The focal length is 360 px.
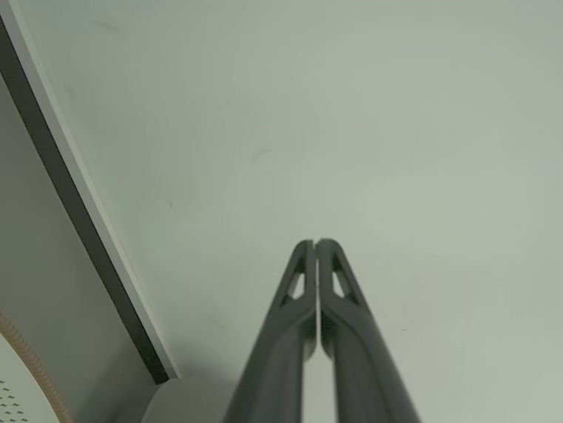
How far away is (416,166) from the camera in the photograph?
566 mm

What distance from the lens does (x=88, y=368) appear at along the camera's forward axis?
0.700m

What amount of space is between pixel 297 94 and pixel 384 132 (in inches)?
5.67

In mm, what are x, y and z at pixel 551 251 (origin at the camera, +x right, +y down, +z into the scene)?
(486, 72, 603)

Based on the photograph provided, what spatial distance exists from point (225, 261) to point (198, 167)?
195 mm

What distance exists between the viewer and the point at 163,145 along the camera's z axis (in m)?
0.605

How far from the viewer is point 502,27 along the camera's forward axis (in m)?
0.461

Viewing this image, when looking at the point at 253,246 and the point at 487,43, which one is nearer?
the point at 487,43

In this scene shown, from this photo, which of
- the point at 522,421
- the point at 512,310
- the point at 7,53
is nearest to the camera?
the point at 7,53

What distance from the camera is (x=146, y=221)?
0.683 m

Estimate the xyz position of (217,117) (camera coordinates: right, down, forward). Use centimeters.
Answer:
(-9.8, -14.6, 57.0)

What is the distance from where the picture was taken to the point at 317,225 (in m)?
0.638

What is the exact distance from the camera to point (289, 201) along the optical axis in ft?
2.046

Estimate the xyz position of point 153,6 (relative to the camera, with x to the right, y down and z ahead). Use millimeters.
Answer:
(-175, -281, 507)

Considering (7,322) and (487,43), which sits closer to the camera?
(7,322)

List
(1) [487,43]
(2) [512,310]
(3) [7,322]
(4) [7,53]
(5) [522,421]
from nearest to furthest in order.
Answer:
(3) [7,322] → (1) [487,43] → (4) [7,53] → (2) [512,310] → (5) [522,421]

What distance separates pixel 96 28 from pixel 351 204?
1.528 ft

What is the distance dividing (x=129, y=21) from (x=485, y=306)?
78.5 cm

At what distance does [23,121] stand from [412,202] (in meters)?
0.659

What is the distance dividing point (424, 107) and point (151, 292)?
633 millimetres

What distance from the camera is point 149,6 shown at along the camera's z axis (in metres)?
0.507

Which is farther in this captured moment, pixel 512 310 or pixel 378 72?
pixel 512 310

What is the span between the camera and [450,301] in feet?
2.238
